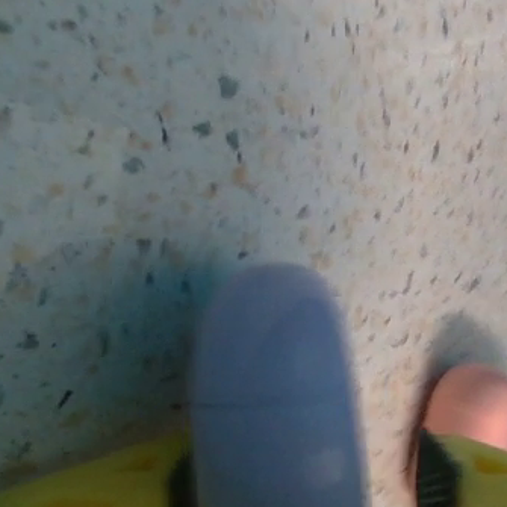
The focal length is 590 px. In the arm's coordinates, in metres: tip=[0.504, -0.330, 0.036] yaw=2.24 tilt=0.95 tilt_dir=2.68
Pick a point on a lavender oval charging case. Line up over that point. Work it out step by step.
Lavender oval charging case: pixel (277, 415)
Where the gripper would land: (313, 463)
Offset right in the image ≈ -0.014 m
Offset up in the image ≈ 0.013 m
Image right, in the arm's axes = (cos(yaw), sin(yaw)) = (cos(2.24), sin(2.24)) = (-0.620, 0.784)
Image up, in the arm's axes = (-sin(yaw), cos(yaw)) = (-0.784, -0.620)
Move = offset right × image right + offset up × image up = -0.014 × (-0.620, 0.784) + 0.013 × (-0.784, -0.620) = (-0.002, -0.019) m
Target = tip + move = (0.504, -0.330) + (-0.002, -0.019) = (0.502, -0.349) m
Distance to move = √((-0.002)² + (-0.019)²) = 0.019 m
Lined up to begin with (within 0.02 m)? 0.019 < 0.02, so yes
